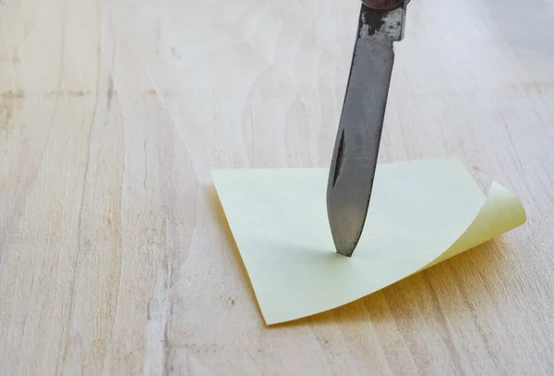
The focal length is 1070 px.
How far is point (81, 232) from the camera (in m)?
0.273
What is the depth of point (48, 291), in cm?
25.7
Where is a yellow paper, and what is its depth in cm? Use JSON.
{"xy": [387, 241], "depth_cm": 27.3}
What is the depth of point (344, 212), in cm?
26.2
